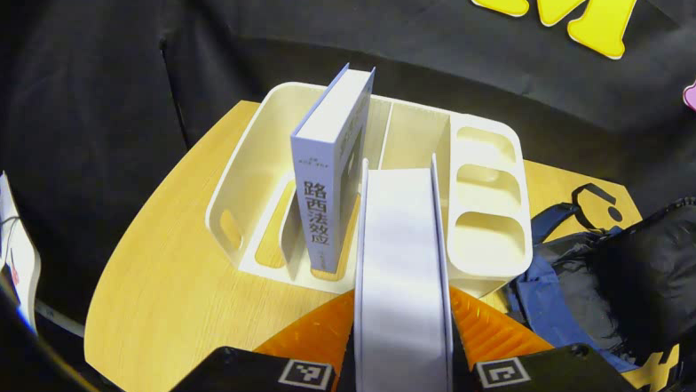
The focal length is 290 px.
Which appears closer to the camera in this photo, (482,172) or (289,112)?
(482,172)

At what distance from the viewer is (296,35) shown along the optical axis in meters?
0.49

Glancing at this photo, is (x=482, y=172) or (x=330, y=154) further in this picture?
(x=482, y=172)

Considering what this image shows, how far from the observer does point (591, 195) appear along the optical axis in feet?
1.79

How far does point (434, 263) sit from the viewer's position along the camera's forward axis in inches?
5.00

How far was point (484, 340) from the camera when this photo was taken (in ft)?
0.28

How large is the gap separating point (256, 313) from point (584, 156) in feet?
2.68

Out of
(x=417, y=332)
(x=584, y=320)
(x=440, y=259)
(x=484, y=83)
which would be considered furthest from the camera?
(x=484, y=83)

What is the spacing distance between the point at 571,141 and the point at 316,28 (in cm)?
66.4

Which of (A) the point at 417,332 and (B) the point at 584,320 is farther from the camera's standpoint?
(B) the point at 584,320

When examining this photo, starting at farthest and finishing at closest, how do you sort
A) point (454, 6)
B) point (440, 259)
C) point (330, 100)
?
point (454, 6) → point (330, 100) → point (440, 259)

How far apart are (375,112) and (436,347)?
0.34 meters

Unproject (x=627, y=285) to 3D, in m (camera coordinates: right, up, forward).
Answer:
(0.466, -0.202, 0.282)

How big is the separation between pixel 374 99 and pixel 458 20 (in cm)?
28.2

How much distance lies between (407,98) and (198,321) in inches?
23.57

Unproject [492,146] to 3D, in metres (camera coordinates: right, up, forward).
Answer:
(0.204, 0.079, 0.357)

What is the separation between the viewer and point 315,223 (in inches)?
12.42

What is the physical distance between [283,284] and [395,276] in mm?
290

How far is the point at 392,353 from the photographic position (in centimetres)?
10.1

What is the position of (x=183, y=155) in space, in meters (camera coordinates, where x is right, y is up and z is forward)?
(-0.532, 0.129, 0.777)

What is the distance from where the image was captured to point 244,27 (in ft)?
1.61

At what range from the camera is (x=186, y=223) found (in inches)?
16.23

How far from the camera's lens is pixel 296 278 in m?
0.38
